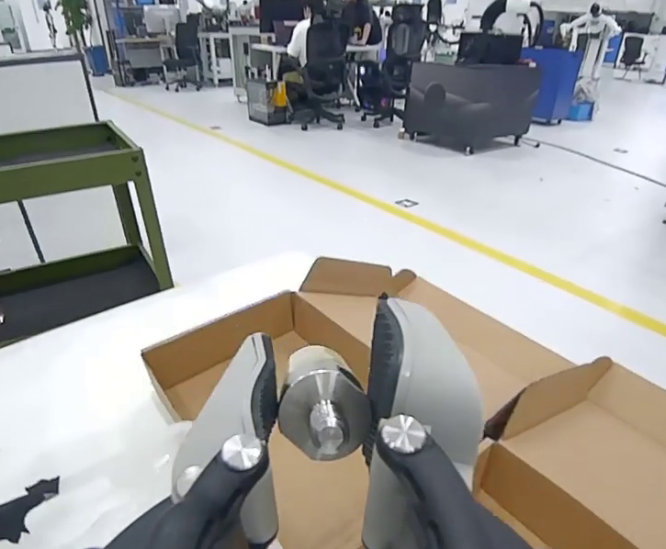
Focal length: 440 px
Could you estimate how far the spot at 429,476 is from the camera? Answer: About 0.08 metres
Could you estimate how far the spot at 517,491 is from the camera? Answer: About 0.36 metres
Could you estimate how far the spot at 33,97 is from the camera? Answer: About 1.57 metres
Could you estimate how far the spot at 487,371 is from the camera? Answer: About 0.54 metres
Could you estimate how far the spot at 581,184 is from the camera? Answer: About 2.96 metres
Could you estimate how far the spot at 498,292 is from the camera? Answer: About 1.82 metres
